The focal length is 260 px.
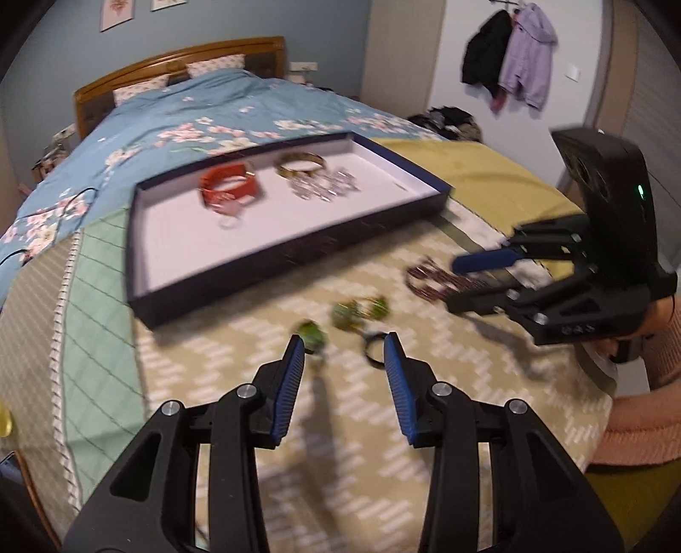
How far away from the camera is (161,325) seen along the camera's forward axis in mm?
143

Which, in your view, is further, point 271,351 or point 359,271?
point 359,271

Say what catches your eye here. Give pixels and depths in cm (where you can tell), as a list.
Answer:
- dark blue tray [298,251]: 17.8 cm
- black ring [375,351]

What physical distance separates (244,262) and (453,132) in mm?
1713

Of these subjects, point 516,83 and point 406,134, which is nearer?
point 406,134

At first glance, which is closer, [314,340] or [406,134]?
[314,340]

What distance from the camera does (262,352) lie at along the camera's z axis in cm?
14.3

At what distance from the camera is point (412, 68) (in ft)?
5.315

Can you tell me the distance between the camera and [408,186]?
298mm

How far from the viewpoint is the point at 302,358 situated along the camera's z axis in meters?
0.114

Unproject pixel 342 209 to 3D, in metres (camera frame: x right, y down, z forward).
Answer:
(-0.001, -0.062, 0.248)

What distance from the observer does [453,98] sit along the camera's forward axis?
1.491 m

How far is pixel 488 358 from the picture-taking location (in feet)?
0.498

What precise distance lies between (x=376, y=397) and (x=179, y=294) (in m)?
0.131

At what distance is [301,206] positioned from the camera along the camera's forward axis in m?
0.246

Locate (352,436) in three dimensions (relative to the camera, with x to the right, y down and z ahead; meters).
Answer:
(0.004, 0.083, 0.115)

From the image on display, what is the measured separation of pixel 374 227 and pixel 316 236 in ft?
0.184

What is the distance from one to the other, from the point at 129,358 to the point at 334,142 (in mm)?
348
